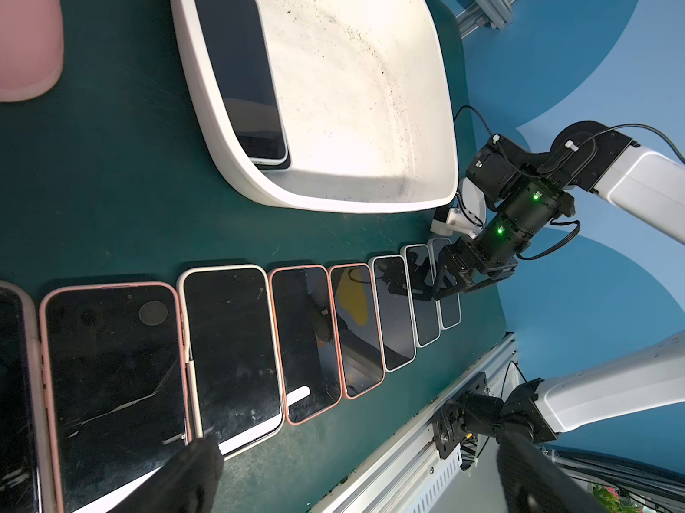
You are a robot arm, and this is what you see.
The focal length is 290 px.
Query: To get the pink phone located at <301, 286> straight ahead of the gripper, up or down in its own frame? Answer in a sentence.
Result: In the gripper frame, pointing straight at the pink phone located at <301, 286> requires the gripper to move down.
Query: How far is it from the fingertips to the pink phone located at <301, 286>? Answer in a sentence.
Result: Measured at the fingertips, my distance to the pink phone located at <301, 286> is 225 mm.
